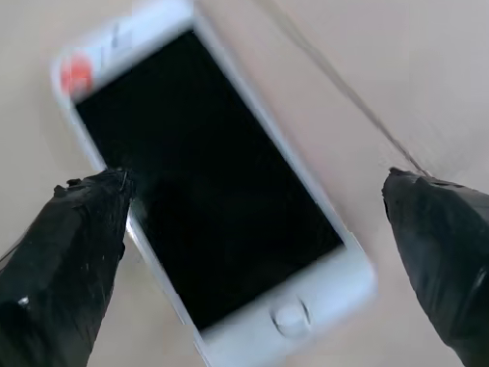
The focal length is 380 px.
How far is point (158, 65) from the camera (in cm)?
12.9
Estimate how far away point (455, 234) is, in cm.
6.8
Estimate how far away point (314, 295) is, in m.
0.104
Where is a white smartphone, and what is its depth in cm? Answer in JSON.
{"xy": [150, 59], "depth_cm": 13.0}
